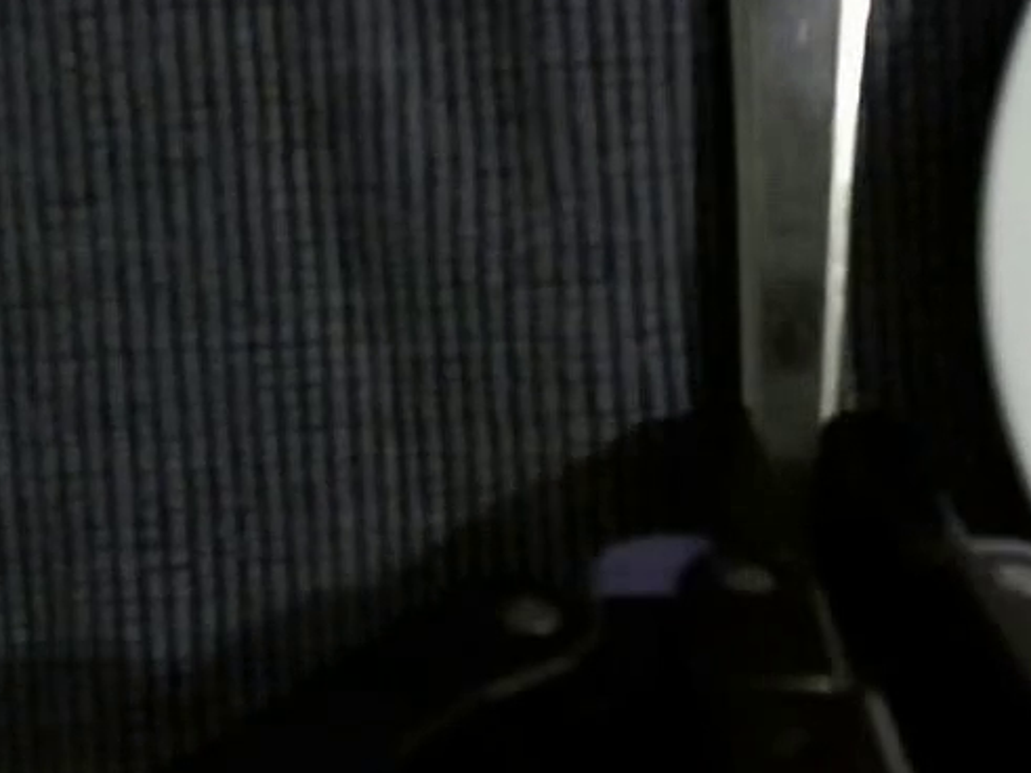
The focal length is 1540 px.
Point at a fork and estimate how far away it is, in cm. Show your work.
Pixel: (798, 64)
Endpoints: (727, 111), (859, 111)
Apparent size = 859 − 727 = 132 px
Physical size ≈ 1.4 cm
Distance = focal length × physical size ÷ apparent size = 1540 × 1.4 ÷ 132 = 16.3 cm
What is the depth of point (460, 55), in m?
0.170
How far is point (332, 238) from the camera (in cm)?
17.2
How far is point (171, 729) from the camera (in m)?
0.174
